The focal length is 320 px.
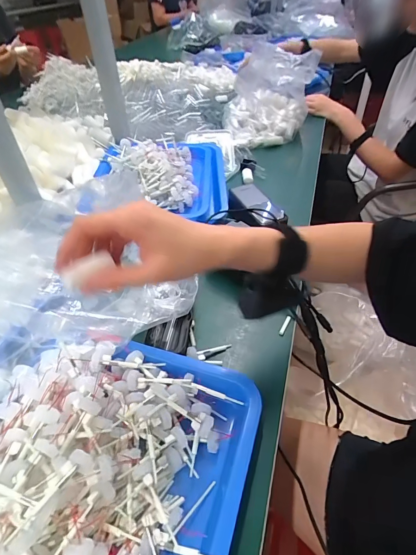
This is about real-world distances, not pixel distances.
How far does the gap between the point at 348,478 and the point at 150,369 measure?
0.361 m

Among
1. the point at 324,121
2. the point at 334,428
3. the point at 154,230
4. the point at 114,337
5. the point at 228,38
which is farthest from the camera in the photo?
the point at 228,38

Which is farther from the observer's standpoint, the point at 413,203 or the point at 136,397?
the point at 413,203

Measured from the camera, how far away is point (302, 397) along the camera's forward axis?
0.707 m

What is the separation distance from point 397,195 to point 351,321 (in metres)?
0.426

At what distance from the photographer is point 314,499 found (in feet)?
1.567

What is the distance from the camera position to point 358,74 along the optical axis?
1.574m

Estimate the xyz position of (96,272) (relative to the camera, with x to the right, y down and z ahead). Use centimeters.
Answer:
(-9.0, -0.4, 26.2)

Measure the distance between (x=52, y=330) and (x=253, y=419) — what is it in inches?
9.78

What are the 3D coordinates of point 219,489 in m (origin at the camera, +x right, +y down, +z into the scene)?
(0.010, 0.194, 0.296)

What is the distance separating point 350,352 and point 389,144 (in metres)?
0.666

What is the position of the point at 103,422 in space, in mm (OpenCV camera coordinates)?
(-95, 132, 292)

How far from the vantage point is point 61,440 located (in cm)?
28.2

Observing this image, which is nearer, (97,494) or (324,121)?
(97,494)

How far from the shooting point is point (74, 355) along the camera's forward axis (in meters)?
0.351

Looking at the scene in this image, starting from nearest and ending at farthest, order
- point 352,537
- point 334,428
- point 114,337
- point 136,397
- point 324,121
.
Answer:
1. point 136,397
2. point 114,337
3. point 352,537
4. point 334,428
5. point 324,121

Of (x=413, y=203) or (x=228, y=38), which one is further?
(x=228, y=38)

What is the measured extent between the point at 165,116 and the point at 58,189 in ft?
1.358

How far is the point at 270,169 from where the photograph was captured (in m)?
0.904

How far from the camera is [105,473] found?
0.873 feet

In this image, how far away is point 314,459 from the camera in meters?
0.502

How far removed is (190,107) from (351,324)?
2.873 feet

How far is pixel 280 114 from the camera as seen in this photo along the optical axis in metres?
0.852
